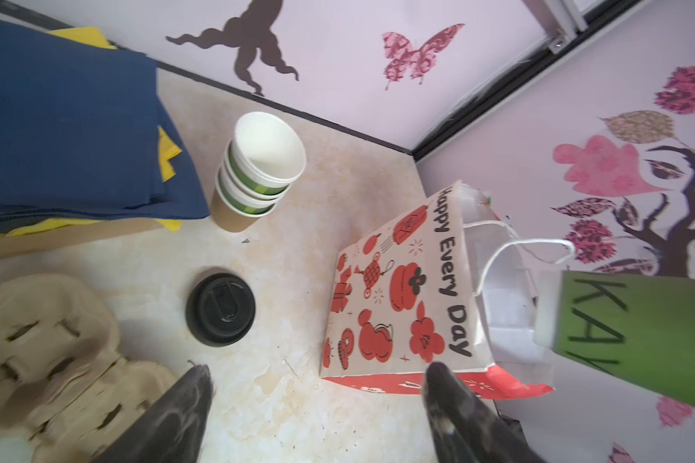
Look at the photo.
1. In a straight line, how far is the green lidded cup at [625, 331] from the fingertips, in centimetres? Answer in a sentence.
From the fingertips, the distance to the green lidded cup at [625, 331] comes to 22.7 centimetres.
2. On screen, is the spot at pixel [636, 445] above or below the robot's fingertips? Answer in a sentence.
In the camera image, the spot at pixel [636, 445] is below the robot's fingertips.
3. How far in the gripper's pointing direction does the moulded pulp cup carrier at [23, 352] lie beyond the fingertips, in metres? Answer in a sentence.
Counting only the direction the gripper points, the moulded pulp cup carrier at [23, 352] is ahead of the jaw tips by 0.112 metres.
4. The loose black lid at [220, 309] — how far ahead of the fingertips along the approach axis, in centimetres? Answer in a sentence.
Along the tool axis, the loose black lid at [220, 309] sits beyond the tool tip by 20.5 centimetres.
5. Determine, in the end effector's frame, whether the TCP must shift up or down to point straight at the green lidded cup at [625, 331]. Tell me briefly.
The gripper should go down.
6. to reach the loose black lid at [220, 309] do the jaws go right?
no
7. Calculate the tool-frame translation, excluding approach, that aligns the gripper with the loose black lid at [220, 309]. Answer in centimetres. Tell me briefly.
Go 12.0 centimetres left and 15.5 centimetres down.
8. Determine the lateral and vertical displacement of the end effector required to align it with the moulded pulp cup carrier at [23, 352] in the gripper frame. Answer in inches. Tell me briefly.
It's 10.3 inches left and 4.6 inches down.
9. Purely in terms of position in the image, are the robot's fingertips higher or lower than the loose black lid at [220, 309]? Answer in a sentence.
The robot's fingertips are lower in the image.
